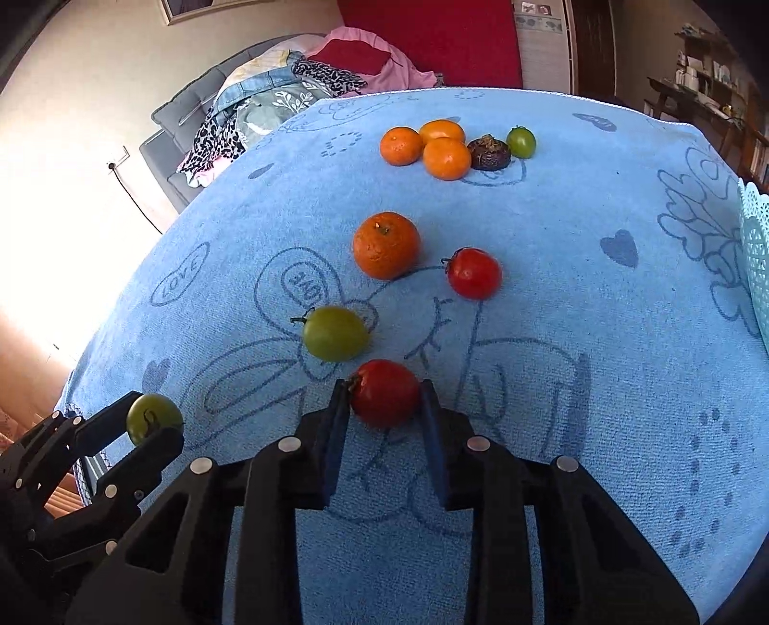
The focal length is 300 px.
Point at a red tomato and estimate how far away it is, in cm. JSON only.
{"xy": [384, 392], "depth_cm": 11.1}
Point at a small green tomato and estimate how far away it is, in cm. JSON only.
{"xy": [521, 142], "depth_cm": 20.9}
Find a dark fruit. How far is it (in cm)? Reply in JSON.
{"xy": [489, 153], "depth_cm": 20.5}
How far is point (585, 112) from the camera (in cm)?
27.6
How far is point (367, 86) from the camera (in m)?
1.094
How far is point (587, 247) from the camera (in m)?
0.152
